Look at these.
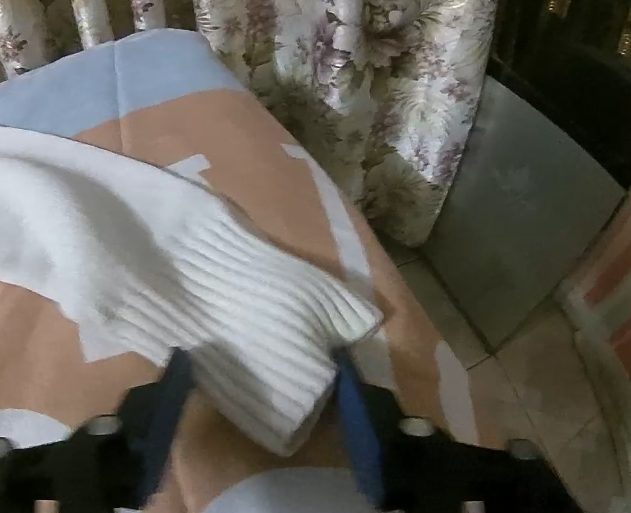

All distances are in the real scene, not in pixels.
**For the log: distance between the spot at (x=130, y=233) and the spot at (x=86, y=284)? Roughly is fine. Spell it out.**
Thirty-three millimetres.

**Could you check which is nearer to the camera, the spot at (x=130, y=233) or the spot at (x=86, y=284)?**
The spot at (x=86, y=284).

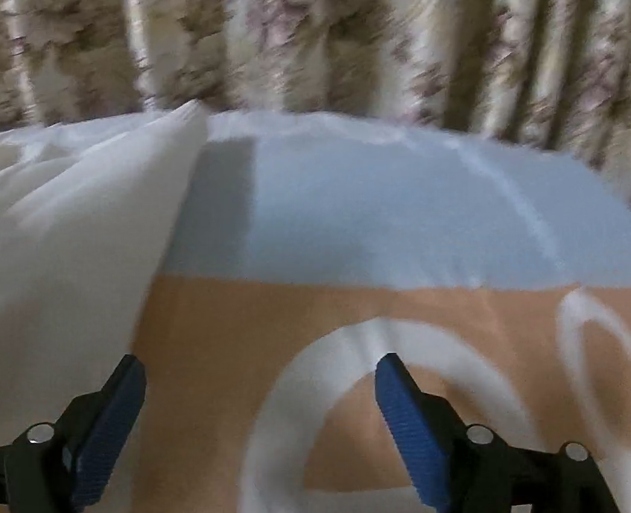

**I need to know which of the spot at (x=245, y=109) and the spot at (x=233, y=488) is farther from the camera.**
The spot at (x=245, y=109).

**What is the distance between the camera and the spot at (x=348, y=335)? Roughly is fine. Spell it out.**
One hundred ninety millimetres.

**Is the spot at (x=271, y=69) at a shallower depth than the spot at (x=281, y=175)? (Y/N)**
N.

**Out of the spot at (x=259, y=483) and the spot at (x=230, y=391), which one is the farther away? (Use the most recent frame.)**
The spot at (x=230, y=391).

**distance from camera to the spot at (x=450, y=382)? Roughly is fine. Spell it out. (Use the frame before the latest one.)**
One hundred thirty-four millimetres.

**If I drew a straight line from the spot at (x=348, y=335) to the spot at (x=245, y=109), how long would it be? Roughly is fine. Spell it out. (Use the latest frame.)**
Five hundred thirty-five millimetres.

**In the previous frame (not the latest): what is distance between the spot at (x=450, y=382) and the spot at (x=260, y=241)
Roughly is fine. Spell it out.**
Ninety-nine millimetres.

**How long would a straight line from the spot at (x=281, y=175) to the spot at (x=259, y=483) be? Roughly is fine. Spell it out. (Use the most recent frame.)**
Two hundred twenty-seven millimetres.

